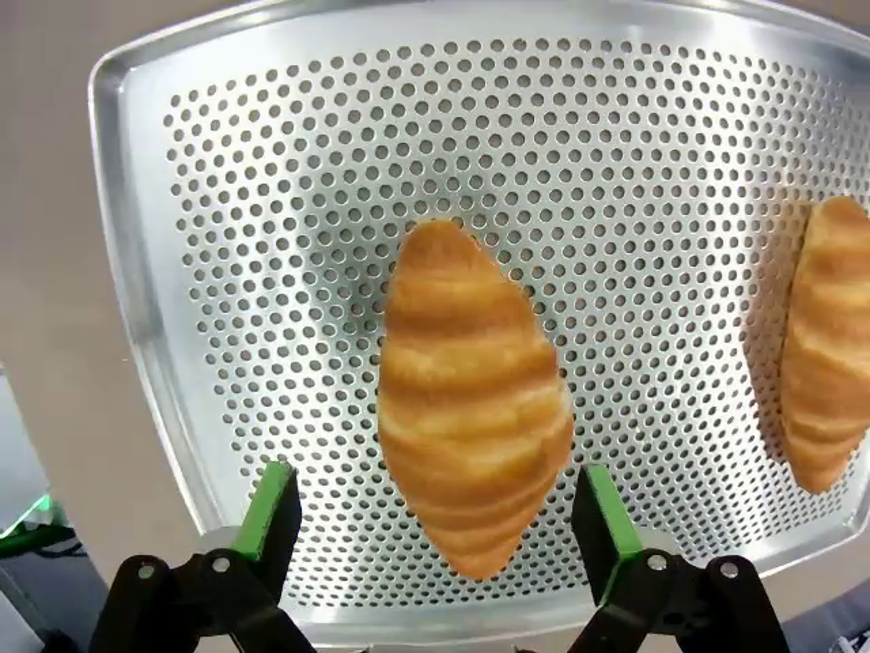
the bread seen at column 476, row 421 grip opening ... 6 centimetres
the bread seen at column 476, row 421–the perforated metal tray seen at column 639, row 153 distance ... 11 centimetres
